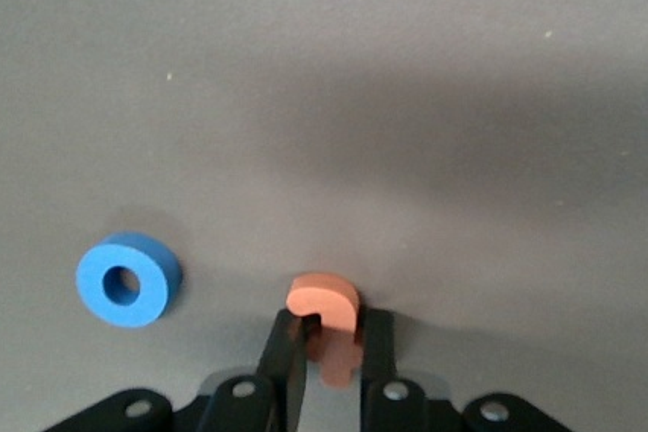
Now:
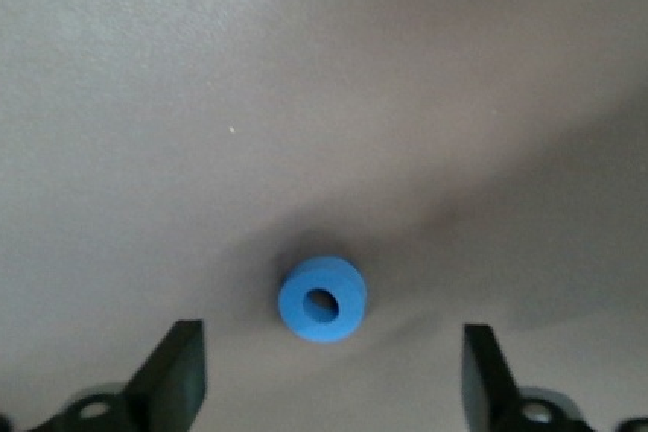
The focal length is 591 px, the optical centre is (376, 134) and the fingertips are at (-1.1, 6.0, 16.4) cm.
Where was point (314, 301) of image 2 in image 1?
[120, 277]
